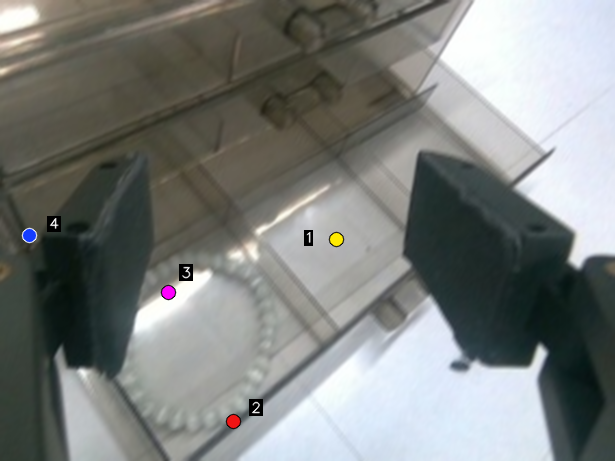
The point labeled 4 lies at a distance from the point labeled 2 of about 88 millimetres.
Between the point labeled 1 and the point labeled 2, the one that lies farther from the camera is the point labeled 1.
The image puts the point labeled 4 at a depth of 121 millimetres.
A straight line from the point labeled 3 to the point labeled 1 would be 79 millimetres long.
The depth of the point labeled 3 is 177 millimetres.
